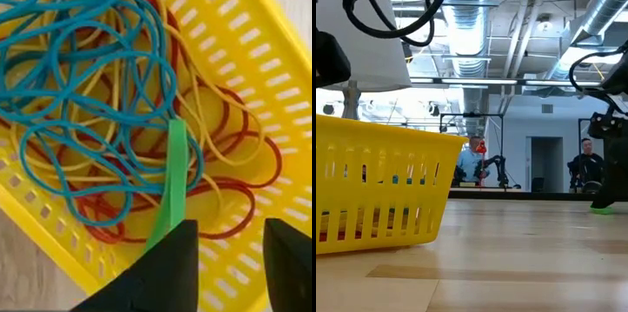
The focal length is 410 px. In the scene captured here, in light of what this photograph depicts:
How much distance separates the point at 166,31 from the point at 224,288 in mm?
110

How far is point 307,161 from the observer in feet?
0.573

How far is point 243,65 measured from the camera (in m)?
0.170

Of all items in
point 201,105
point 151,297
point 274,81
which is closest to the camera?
point 151,297

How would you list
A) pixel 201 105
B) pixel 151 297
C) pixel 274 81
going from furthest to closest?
pixel 201 105
pixel 274 81
pixel 151 297

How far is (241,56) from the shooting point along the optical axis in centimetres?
16.8

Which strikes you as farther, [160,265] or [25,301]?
[25,301]

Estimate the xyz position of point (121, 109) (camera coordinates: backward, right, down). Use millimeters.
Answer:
(-174, -14, -20)

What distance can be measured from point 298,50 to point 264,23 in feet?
0.053

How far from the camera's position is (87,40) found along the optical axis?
0.165 meters

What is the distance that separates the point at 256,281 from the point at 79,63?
0.361 ft

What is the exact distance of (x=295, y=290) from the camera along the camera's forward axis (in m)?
0.079

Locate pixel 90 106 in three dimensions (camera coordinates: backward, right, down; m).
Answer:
(-0.161, -0.025, -0.019)

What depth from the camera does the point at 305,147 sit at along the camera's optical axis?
174mm

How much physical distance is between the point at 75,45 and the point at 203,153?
70 millimetres

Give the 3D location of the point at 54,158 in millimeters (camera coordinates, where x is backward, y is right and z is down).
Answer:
(-165, -40, 1)

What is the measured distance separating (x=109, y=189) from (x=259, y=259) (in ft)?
0.218

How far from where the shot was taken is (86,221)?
160mm

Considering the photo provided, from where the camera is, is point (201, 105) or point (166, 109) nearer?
point (166, 109)

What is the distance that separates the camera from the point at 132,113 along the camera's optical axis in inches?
6.69

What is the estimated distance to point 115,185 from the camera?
6.54 inches

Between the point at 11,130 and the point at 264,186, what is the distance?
0.112 metres

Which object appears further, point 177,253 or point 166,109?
point 166,109
